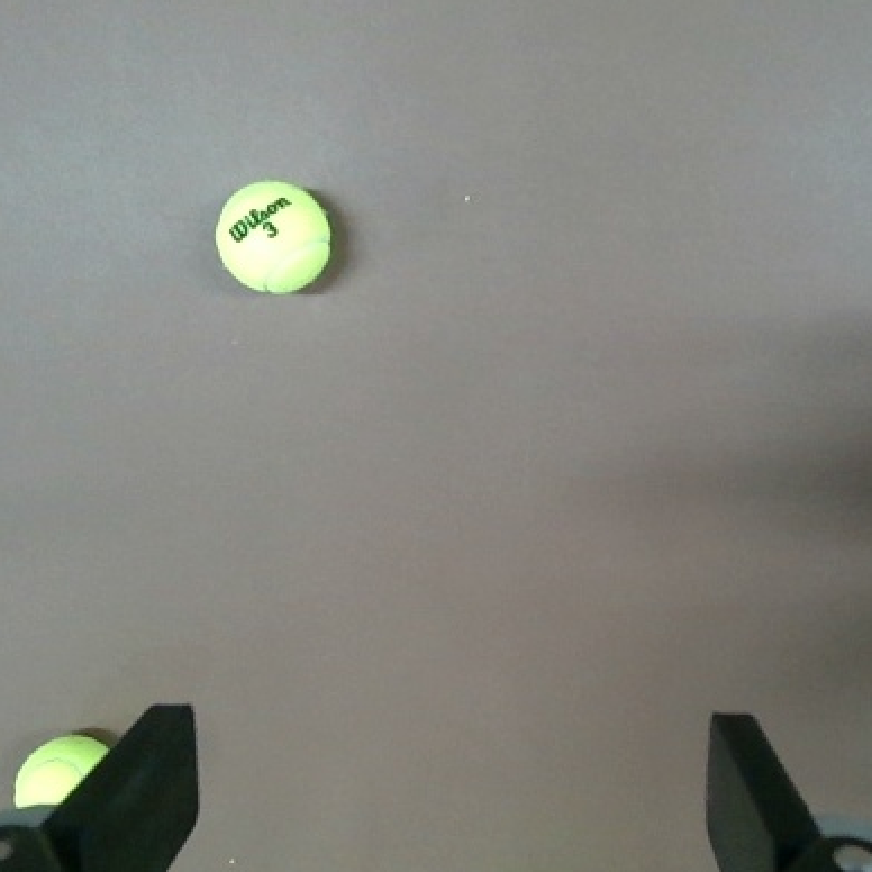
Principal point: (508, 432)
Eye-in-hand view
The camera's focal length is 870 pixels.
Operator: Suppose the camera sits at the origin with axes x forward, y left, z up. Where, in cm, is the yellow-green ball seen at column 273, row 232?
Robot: (52.2, 14.1, 12.0)
